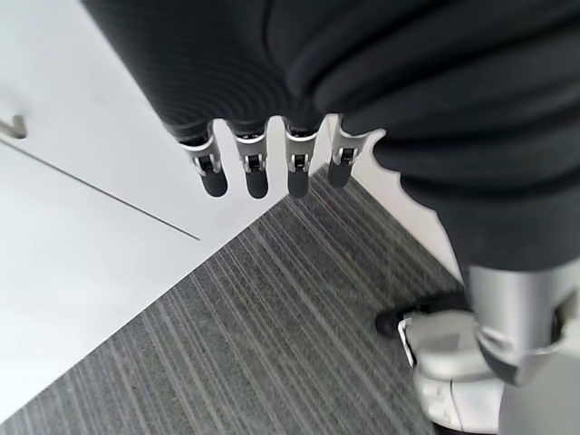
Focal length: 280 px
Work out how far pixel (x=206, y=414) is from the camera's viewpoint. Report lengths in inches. The camera is 25 inches from pixel (x=206, y=414).
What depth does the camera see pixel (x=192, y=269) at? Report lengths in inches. Estimated at 30 inches.
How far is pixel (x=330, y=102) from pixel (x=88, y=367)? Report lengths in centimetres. Roughly 98 centimetres.
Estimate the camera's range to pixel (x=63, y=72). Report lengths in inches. Roughly 11 inches.
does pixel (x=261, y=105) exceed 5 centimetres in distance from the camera yes
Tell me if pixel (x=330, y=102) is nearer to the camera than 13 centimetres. yes
